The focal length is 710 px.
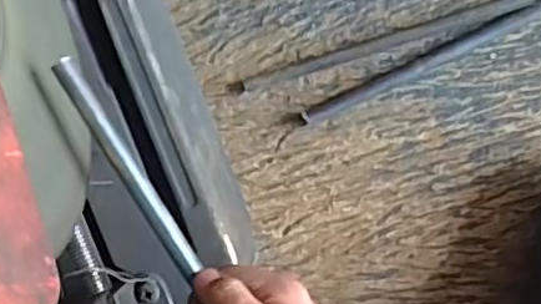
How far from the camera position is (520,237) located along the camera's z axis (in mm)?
541

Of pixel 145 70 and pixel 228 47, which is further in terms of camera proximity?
pixel 228 47

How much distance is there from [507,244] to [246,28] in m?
0.264

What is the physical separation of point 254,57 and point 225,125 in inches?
2.26

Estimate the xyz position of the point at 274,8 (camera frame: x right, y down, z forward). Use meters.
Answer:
(0.004, -0.110, 0.554)

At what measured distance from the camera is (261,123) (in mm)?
562

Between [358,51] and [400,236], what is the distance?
0.147 meters

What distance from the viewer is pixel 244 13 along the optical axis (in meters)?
0.556

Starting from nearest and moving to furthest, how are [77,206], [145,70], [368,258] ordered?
[77,206] → [145,70] → [368,258]

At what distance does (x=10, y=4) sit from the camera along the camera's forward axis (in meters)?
0.387

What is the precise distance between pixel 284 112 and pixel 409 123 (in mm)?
97

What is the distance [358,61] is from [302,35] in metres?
0.048

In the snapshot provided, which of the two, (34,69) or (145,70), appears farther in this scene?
(145,70)

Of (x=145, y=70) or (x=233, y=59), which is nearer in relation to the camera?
(x=145, y=70)

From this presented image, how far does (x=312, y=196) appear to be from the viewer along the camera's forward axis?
558 mm

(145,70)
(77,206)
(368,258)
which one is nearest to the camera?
(77,206)

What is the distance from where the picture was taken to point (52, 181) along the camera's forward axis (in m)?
0.360

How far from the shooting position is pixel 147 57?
1.632 feet

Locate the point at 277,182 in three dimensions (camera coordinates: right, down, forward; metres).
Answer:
(0.006, 0.024, 0.561)

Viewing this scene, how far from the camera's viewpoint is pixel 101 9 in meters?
0.499

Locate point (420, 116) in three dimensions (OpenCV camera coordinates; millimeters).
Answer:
(116, -27, 544)

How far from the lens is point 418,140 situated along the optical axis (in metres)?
0.545

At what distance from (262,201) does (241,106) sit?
0.077m
